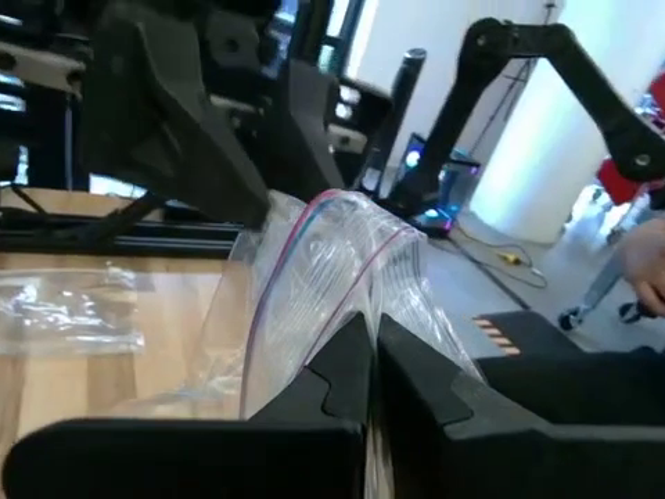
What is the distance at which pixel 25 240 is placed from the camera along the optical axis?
0.541 meters

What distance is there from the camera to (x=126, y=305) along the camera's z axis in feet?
1.713

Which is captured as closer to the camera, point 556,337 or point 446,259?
point 556,337

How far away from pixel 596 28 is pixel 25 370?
10.185ft

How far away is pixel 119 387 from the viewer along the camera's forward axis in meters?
0.424

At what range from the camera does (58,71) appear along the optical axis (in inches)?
5.53

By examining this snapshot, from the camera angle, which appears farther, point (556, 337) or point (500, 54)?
point (556, 337)

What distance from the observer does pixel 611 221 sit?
350.5cm

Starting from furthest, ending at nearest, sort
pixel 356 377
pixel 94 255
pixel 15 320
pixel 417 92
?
pixel 417 92, pixel 94 255, pixel 15 320, pixel 356 377

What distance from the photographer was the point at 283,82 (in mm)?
176

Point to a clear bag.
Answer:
(338, 270)

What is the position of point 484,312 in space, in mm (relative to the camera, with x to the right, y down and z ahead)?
(718, 300, 2158)

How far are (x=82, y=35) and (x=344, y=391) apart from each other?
14.2 centimetres

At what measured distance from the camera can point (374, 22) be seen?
281.6 centimetres

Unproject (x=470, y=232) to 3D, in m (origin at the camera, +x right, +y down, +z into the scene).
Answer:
(0.915, -0.115, 3.033)

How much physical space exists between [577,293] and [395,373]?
2.950m

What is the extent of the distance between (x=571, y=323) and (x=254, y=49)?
234.8 centimetres

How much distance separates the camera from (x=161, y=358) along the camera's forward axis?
1.544 ft
